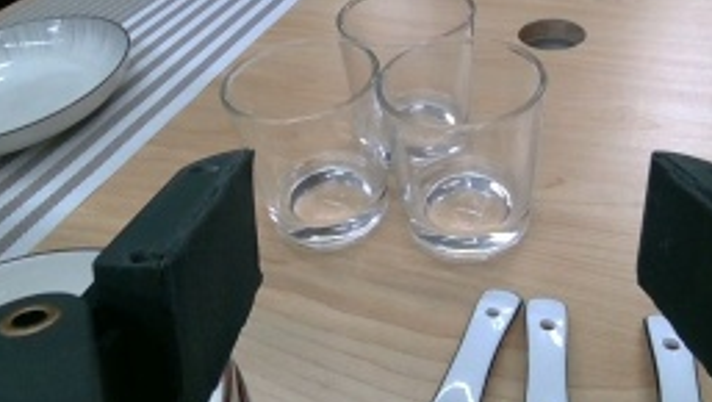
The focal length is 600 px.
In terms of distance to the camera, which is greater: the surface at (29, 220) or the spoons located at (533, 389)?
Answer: The surface at (29, 220), by depth.
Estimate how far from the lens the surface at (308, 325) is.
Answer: Close to 277 mm.
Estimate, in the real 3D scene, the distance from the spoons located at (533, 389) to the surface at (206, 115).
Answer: That's roughly 290 mm.
